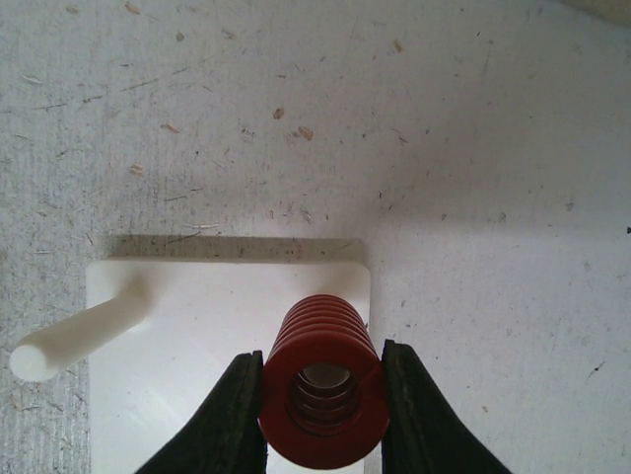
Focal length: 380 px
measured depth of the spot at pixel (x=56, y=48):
0.167 metres
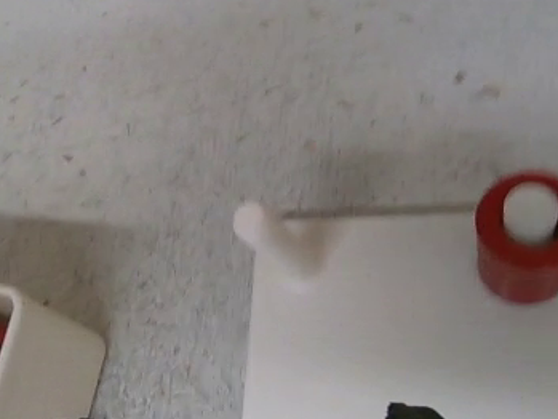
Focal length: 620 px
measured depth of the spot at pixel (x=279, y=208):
0.275 metres
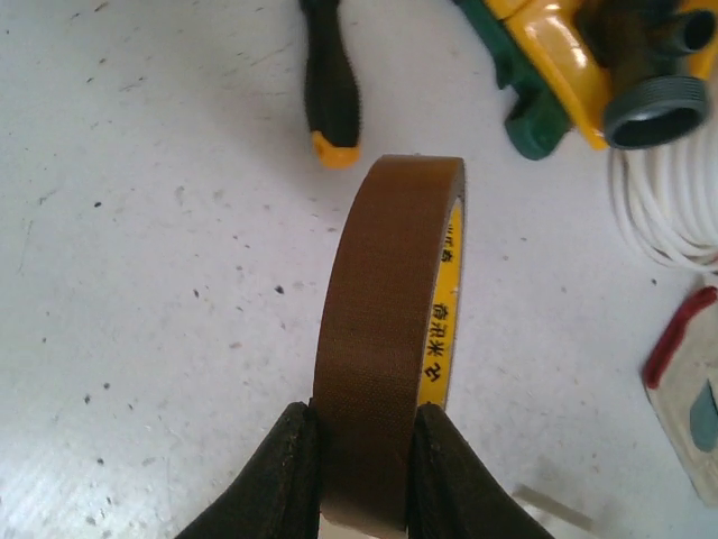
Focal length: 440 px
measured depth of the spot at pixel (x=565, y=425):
0.365 metres
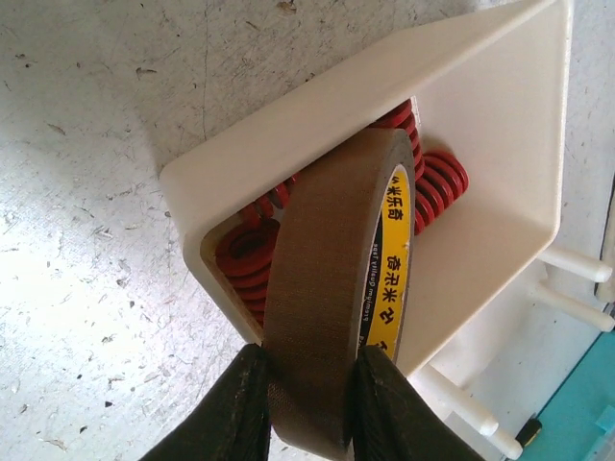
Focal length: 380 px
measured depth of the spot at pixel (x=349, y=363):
0.077 metres
